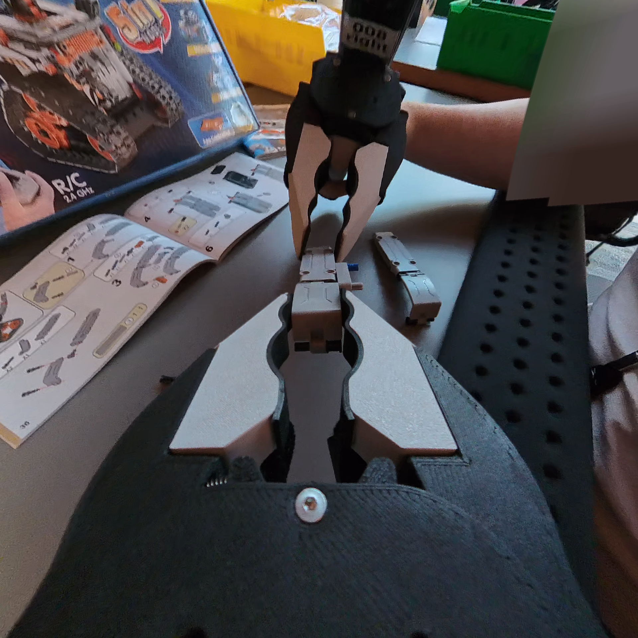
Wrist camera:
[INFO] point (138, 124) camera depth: 26 cm
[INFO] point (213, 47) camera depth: 30 cm
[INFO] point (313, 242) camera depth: 28 cm
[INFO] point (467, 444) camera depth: 6 cm
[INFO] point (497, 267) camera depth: 25 cm
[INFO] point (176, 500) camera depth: 5 cm
